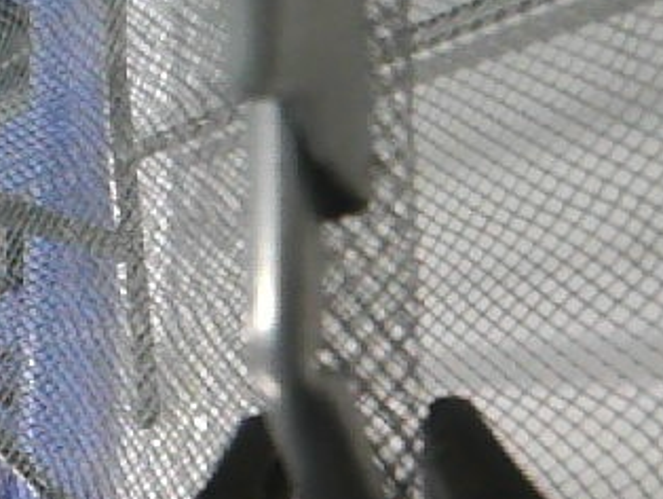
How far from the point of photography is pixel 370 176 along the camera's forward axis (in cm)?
7.7

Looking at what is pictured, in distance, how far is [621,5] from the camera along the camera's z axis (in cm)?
20.9

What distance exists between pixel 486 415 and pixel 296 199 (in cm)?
17.7

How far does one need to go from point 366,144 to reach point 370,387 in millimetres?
20

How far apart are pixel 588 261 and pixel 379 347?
0.141m

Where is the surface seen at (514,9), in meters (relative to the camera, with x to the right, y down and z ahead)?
(0.041, -0.054, 0.231)

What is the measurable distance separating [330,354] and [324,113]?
0.060ft

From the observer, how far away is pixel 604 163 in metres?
0.213

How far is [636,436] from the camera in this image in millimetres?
210

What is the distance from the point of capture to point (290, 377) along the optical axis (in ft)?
0.241

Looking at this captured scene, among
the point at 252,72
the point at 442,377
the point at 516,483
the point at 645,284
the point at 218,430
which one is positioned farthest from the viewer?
the point at 218,430

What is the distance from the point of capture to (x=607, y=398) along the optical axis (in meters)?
0.215

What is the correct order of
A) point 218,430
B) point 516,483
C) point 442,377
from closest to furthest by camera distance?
point 516,483, point 442,377, point 218,430

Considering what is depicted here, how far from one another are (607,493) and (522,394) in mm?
28

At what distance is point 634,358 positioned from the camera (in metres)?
0.210

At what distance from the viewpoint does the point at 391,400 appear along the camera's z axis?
8.7cm

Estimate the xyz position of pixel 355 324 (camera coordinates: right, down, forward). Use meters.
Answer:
(0.002, 0.006, 0.080)

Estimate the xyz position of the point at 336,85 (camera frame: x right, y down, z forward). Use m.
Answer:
(0.000, -0.012, 0.075)

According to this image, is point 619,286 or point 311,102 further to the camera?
point 619,286

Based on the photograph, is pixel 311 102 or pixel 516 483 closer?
pixel 311 102

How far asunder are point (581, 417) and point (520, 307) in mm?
27

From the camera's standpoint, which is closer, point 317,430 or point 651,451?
point 317,430

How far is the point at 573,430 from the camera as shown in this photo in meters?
0.222
